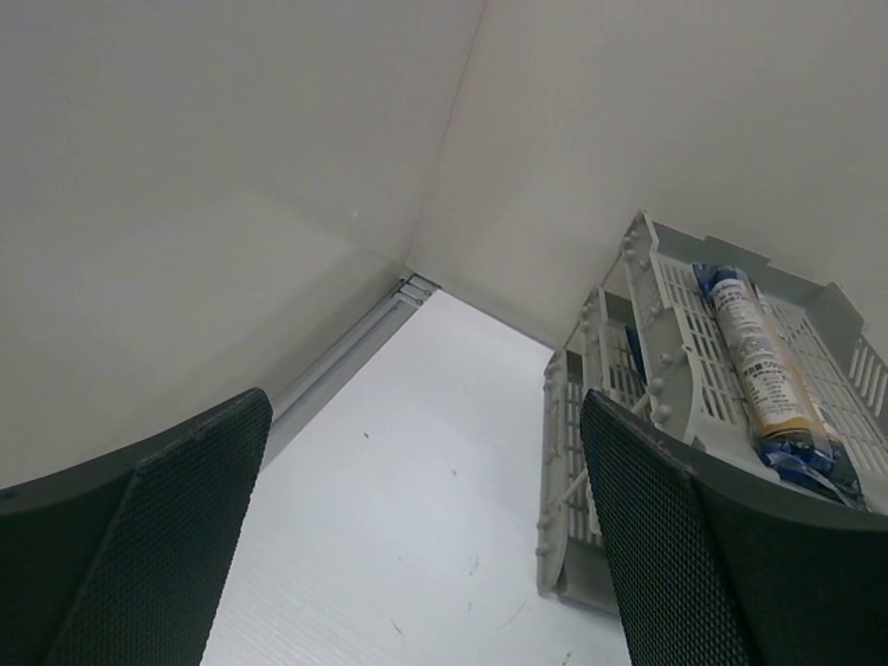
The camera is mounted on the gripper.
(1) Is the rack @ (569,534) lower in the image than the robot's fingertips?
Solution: yes
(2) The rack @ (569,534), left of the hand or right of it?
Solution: right
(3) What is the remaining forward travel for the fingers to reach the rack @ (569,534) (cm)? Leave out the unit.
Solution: 9.7
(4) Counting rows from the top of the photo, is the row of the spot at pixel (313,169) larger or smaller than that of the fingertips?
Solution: smaller
